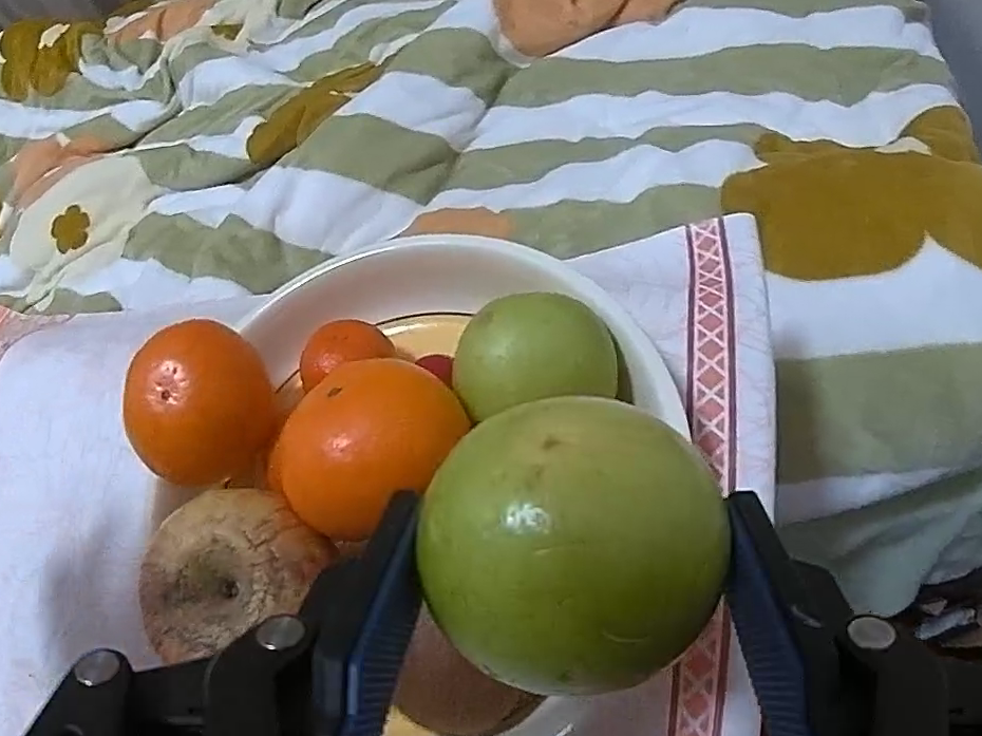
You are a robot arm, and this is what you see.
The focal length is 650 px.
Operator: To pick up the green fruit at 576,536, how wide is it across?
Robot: 48 millimetres
